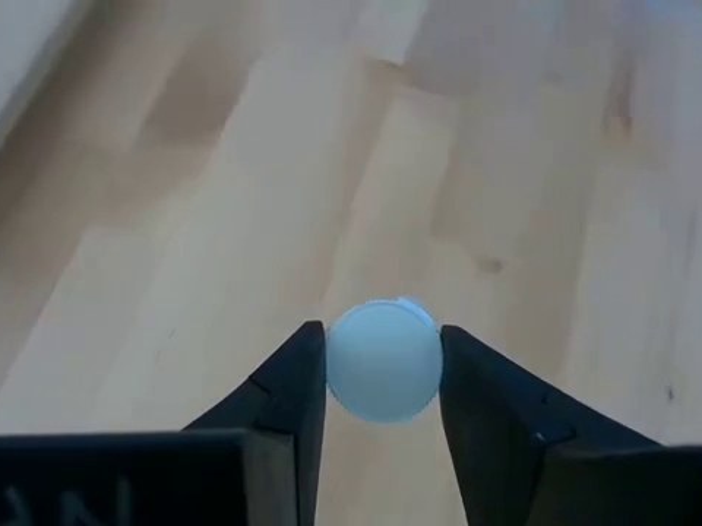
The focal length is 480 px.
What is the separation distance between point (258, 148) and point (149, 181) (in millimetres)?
67

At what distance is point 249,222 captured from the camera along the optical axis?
27.6cm

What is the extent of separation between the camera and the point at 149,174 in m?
0.279

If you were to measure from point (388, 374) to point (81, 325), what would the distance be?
8.41 inches

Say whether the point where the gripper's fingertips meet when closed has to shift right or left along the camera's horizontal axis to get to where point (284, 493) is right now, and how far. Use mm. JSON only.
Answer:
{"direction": "left", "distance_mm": 17}

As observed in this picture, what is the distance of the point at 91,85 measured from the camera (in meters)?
0.293

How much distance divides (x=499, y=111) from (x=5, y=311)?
0.317 m

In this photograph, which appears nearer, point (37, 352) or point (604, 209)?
point (37, 352)

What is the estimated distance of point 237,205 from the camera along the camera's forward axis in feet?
0.913

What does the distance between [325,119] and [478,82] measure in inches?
4.29

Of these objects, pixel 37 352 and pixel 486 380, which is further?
pixel 37 352

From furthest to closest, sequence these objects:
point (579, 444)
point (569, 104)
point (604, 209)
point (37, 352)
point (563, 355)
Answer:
point (569, 104), point (604, 209), point (563, 355), point (37, 352), point (579, 444)

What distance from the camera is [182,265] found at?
0.868 feet

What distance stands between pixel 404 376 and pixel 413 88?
257mm

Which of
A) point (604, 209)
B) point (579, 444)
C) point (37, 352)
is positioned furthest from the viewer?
point (604, 209)

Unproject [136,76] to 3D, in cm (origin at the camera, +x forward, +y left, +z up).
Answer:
(29.8, 13.6, 11.8)

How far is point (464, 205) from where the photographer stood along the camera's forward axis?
0.956 ft

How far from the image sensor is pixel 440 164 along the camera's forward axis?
0.299 meters

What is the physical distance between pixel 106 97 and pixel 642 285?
13.75 inches

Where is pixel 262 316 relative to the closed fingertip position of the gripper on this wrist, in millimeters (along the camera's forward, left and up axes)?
(151, 58, -9)

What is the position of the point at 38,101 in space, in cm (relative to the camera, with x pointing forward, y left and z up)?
(28.6, 19.1, 9.9)

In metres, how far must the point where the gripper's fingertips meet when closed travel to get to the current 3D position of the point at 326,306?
0.157

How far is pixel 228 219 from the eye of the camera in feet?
0.902

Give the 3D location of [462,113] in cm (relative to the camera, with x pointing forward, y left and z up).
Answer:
(31.2, -7.3, 9.8)

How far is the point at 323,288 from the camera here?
0.878 feet

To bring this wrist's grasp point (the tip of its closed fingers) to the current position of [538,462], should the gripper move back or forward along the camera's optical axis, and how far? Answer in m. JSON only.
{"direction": "back", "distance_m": 0.051}

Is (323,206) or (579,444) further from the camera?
(323,206)
